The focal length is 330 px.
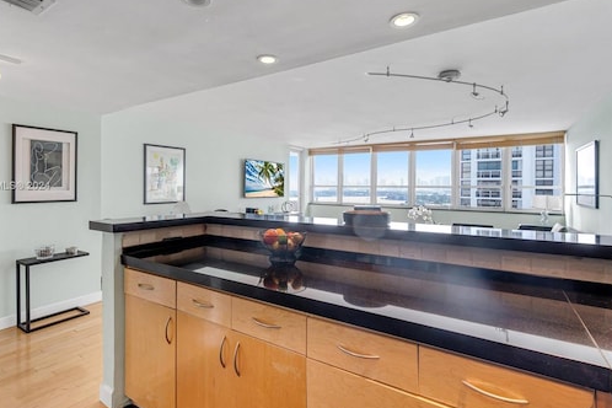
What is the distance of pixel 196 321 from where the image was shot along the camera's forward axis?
1.63 m

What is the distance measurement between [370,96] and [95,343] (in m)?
3.67

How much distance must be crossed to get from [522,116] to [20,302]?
6.61 meters

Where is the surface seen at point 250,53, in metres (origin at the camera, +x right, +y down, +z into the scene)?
(-0.36, -0.96, 2.04)

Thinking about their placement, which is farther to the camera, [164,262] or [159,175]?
[159,175]

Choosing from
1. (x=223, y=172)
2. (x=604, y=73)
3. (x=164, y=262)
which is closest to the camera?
(x=164, y=262)

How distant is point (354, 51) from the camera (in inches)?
79.9

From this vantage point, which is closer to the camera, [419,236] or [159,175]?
[419,236]

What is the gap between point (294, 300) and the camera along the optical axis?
130cm

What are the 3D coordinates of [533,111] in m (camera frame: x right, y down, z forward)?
(3.05, -1.26, 4.59)

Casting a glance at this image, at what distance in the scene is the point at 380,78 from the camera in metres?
3.14

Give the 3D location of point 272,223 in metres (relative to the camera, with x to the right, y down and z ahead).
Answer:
(-0.22, 0.11, 2.06)

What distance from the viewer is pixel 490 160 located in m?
7.28

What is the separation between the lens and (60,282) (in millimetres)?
3525

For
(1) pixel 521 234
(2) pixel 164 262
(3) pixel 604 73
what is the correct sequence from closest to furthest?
(1) pixel 521 234
(2) pixel 164 262
(3) pixel 604 73

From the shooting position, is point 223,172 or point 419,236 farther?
point 223,172

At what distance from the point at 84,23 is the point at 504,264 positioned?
7.57ft

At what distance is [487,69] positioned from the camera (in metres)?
2.89

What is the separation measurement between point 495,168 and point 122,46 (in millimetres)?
7371

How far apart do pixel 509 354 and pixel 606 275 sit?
66 centimetres

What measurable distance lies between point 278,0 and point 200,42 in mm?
646

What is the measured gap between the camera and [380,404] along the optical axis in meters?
1.14

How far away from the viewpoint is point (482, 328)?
102cm
